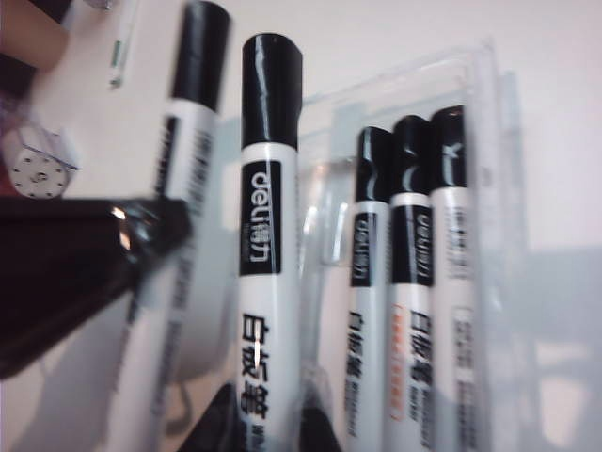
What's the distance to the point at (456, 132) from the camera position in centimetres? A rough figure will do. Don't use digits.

fifteen centimetres

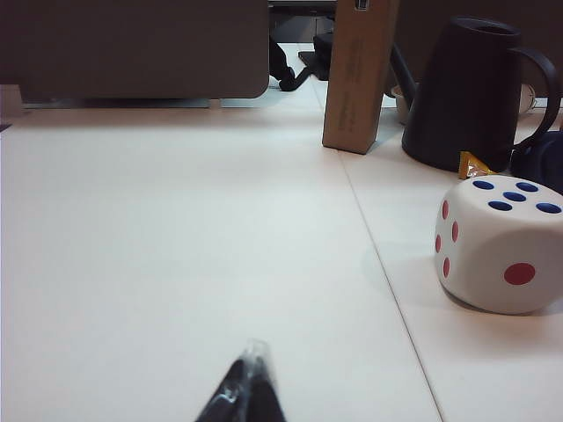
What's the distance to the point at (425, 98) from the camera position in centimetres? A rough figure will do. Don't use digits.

fifty-five centimetres

